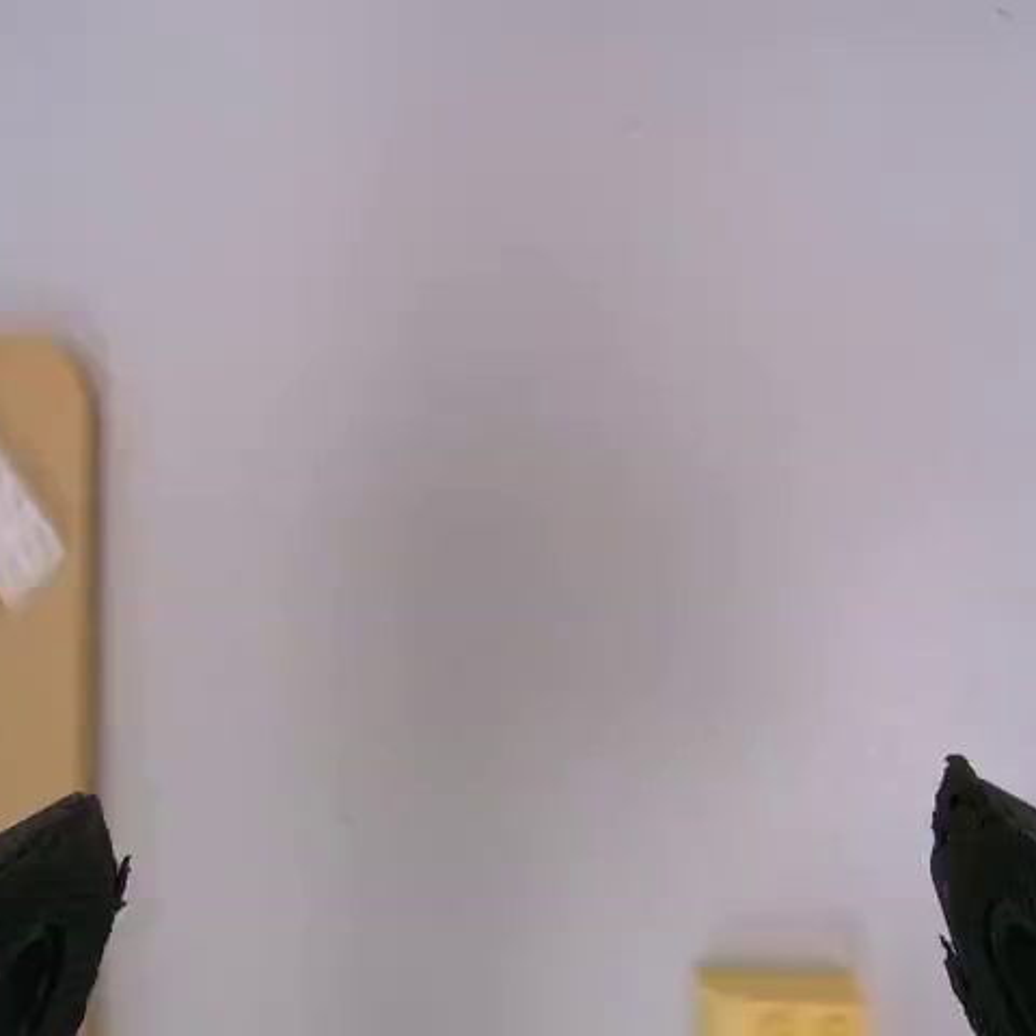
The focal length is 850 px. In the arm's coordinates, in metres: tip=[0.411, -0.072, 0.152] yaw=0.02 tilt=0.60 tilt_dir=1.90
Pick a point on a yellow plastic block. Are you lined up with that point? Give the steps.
Yellow plastic block: pixel (743, 1002)
Spot straight below the gripper: (638, 692)
Error right in the picture ≈ 0.029 m
Error up in the picture ≈ -0.089 m
Picture right, in the arm's axes = (cos(yaw), sin(yaw)) = (cos(0.02), sin(0.02)) = (1.000, 0.020)
Picture up, in the arm's axes = (-sin(yaw), cos(yaw)) = (-0.020, 1.000)
Move = error right · picture right + error up · picture up = 0.029 · (1.000, 0.020) + (-0.089) · (-0.020, 1.000) = (0.031, -0.088) m
Goal = tip + move = (0.411, -0.072) + (0.031, -0.088) = (0.442, -0.160) m
Length of the move = √(0.031² + (-0.088)²) = 0.093 m
Lined up (within 0.02 m)? 0.093 ≥ 0.02, so no
